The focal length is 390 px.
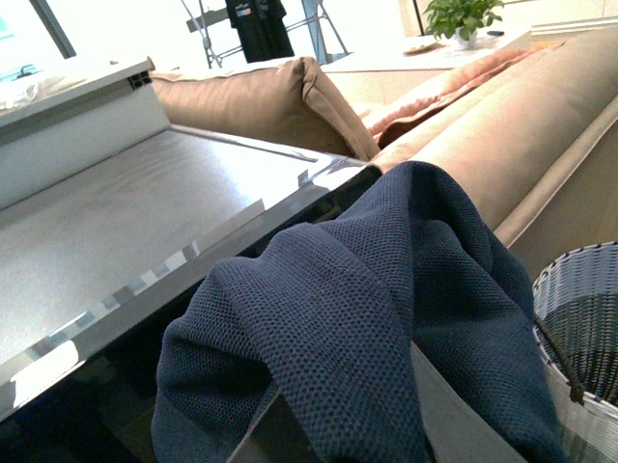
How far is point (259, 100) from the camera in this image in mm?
708

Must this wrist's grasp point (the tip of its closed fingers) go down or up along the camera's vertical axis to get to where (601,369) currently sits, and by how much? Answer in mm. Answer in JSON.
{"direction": "down", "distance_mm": 277}

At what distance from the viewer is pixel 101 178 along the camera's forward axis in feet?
1.821

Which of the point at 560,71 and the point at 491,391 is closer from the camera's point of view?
the point at 491,391

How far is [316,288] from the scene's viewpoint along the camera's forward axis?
72mm

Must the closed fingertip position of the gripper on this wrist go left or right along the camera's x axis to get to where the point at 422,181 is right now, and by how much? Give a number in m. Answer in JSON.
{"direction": "right", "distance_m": 0.025}

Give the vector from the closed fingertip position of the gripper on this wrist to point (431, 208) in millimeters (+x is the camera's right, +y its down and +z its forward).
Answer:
(27, -27, 17)

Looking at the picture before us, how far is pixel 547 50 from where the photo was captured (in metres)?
0.891

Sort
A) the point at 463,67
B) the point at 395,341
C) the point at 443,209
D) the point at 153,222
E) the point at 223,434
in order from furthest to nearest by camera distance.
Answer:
1. the point at 463,67
2. the point at 153,222
3. the point at 443,209
4. the point at 223,434
5. the point at 395,341

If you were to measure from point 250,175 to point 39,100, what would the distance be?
0.403 m

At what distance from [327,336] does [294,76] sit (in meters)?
0.648

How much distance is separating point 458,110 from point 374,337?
0.798 meters

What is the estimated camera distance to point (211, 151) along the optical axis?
1.668 ft

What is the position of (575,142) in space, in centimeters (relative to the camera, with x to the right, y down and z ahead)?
(47.2, -16.9, 67.8)

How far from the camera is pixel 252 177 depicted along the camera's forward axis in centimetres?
39.7

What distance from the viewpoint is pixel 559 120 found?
26.12 inches

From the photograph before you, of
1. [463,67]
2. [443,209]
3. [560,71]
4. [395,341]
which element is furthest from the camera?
[463,67]

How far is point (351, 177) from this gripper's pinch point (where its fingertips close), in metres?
0.238

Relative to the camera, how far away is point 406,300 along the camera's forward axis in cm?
7.5

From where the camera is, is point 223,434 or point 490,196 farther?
point 490,196

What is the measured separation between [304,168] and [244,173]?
0.077 m

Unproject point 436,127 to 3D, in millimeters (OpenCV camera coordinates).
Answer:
(239, -205, 719)

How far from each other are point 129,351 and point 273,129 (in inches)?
21.93

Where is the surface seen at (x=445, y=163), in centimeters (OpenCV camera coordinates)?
(20.4, -11.0, 57.4)

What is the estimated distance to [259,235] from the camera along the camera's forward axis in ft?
0.962

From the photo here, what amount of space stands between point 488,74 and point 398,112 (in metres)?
0.232
